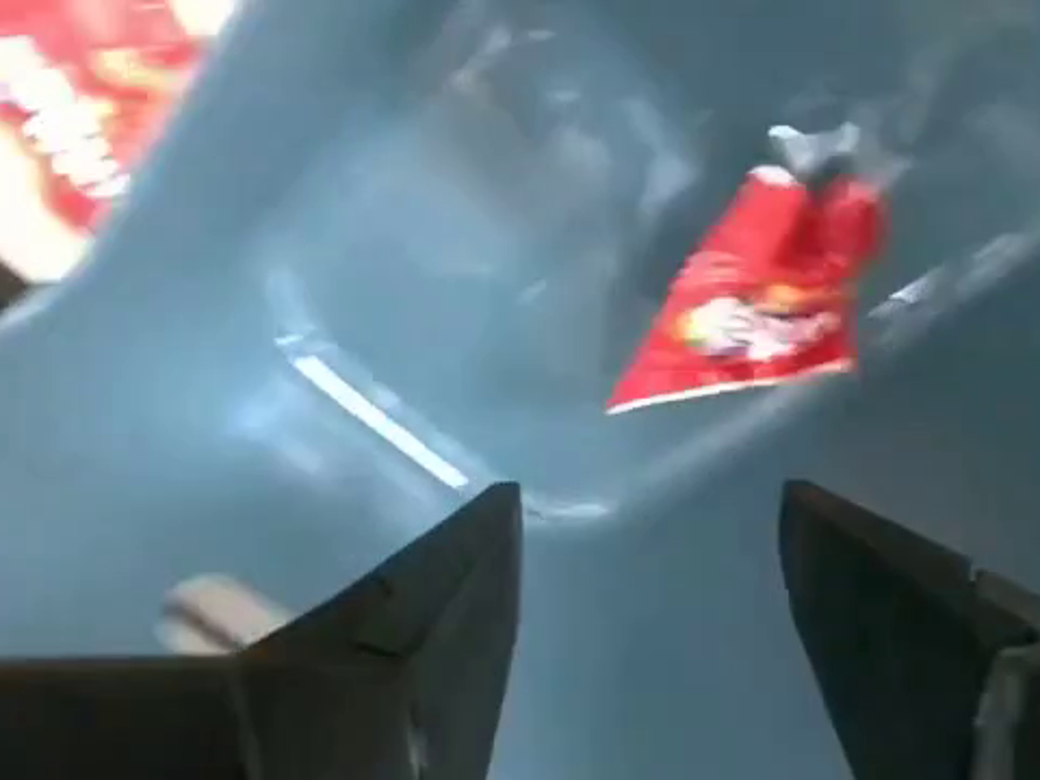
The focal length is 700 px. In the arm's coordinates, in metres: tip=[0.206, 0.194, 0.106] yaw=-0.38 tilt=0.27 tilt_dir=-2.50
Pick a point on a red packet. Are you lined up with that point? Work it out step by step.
Red packet: at (757, 317)
Spot straight below the gripper: (685, 274)
Error right in the picture: about 0.019 m
Error up in the picture: about -0.011 m
Picture right, in the arm's axes = (cos(yaw), sin(yaw)) = (cos(-0.38), sin(-0.38)) = (0.929, -0.371)
Picture up, in the arm's axes = (-sin(yaw), cos(yaw)) = (0.371, 0.929)
Move = error right * picture right + error up * picture up = 0.019 * (0.929, -0.371) + (-0.011) * (0.371, 0.929) = (0.014, -0.017) m
New position = tip + move = (0.206, 0.194) + (0.014, -0.017) = (0.220, 0.177) m
Distance to move = sqrt(0.014^2 + (-0.017)^2) = 0.022 m
Lined up (within 0.02 m)? 0.022 >= 0.02, so no
